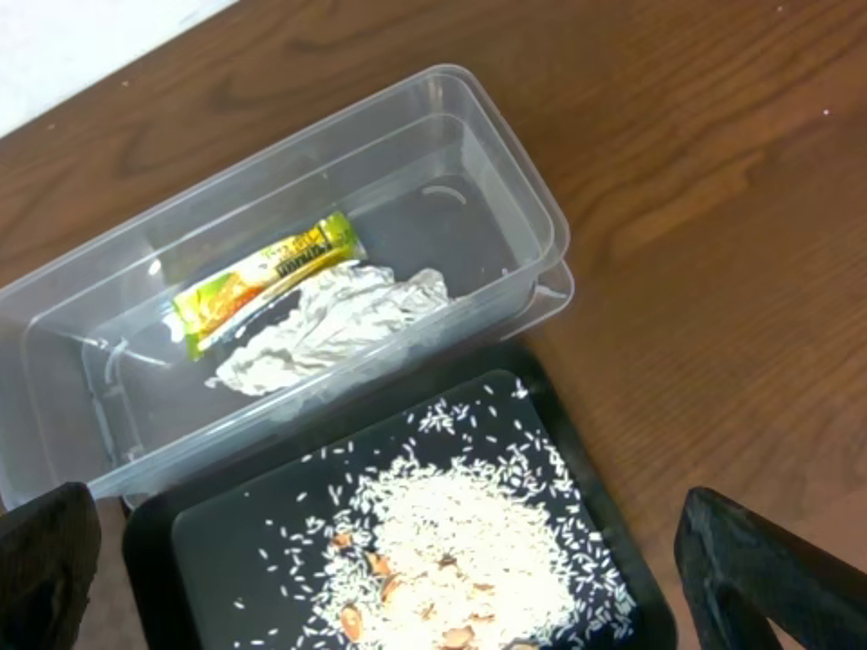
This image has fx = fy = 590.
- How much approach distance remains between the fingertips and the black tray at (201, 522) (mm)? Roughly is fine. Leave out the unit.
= 217
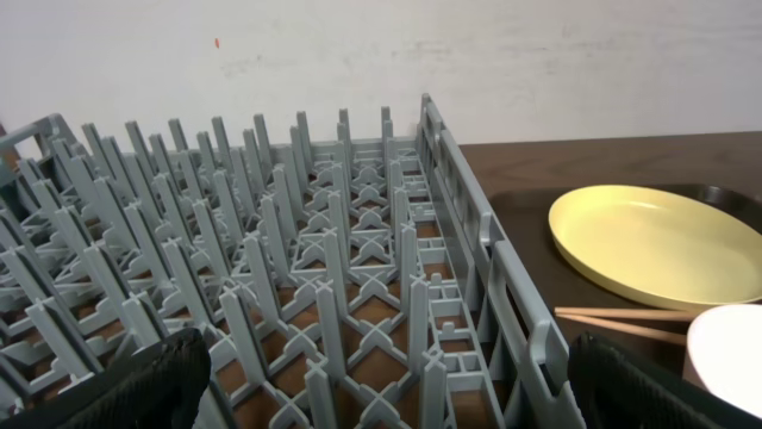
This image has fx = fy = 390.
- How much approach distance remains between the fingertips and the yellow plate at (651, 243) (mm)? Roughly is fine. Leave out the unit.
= 255
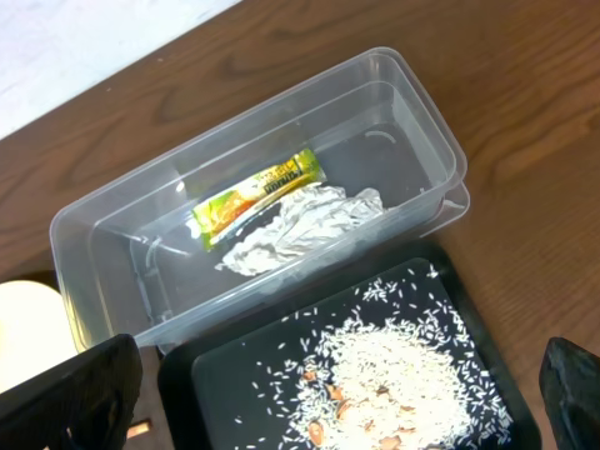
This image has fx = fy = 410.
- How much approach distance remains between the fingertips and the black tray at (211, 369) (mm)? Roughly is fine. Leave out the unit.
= 213
